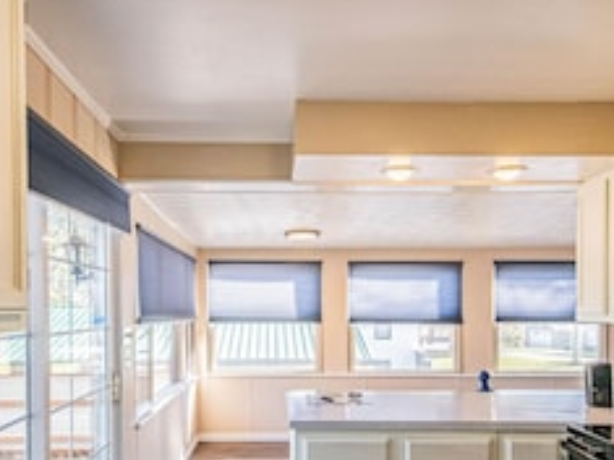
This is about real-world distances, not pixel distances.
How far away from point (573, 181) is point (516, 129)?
781mm

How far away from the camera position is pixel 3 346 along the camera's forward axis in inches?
84.8

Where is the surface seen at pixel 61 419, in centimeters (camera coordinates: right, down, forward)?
(-103, 80, 265)

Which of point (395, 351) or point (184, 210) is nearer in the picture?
point (184, 210)

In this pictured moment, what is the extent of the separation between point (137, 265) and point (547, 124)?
2.41 m

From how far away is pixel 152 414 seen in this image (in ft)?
14.1

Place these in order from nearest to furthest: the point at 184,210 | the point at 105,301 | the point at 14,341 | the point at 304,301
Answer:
the point at 14,341, the point at 105,301, the point at 184,210, the point at 304,301

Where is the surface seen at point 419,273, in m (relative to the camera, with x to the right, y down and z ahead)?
(1.16, 0.49, 6.94)

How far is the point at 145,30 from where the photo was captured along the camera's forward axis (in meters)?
2.25

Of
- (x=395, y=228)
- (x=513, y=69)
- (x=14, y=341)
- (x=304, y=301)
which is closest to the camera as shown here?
(x=14, y=341)

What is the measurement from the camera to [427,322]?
6.90 m

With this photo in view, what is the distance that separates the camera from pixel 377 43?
238 centimetres

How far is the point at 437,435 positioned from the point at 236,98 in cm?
175

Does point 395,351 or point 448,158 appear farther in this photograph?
point 395,351

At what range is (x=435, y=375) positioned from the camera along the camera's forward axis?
6.76m

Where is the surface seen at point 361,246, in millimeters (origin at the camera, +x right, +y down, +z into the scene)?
(551, 213, 6844)

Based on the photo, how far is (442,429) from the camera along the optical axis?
287 centimetres

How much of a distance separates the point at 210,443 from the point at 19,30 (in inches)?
230

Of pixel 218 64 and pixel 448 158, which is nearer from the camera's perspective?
pixel 218 64

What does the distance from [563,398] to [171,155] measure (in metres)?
2.56

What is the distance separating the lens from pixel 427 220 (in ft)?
17.7

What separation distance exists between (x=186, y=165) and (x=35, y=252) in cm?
133

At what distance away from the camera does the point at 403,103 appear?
10.0 ft
